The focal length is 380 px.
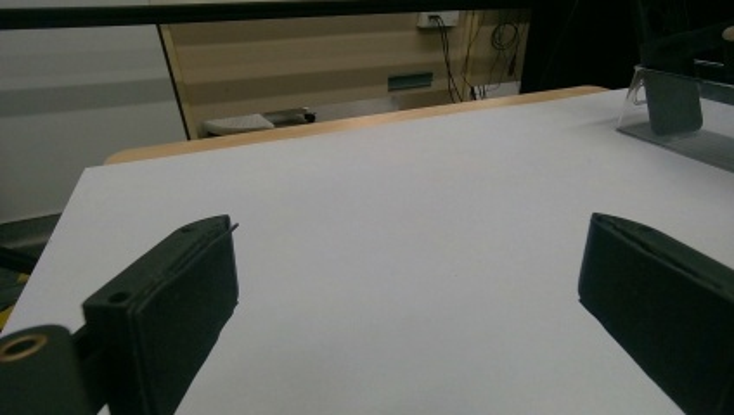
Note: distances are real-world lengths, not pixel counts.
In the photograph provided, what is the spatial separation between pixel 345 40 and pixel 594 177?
4.156 ft

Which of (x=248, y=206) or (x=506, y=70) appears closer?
(x=248, y=206)

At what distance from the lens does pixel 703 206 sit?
0.30m

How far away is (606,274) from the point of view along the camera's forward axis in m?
0.09

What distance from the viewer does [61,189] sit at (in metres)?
1.26

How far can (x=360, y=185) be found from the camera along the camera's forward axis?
1.087 ft

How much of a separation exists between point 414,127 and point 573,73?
1.26 meters

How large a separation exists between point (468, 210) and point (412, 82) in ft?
4.71

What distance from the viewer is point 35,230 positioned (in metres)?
1.27

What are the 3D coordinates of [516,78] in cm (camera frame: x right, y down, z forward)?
(71.7, -61.1, 177.7)

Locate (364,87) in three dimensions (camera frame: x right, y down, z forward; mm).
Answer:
(-7, -495, 1549)

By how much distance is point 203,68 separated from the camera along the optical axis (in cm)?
128.4

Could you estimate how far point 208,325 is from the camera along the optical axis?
0.259ft

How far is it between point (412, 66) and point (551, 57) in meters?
0.54

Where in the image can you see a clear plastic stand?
(684, 137)

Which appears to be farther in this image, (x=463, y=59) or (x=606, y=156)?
(x=463, y=59)

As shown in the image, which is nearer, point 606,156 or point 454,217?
point 454,217

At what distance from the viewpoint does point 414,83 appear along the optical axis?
1626 millimetres
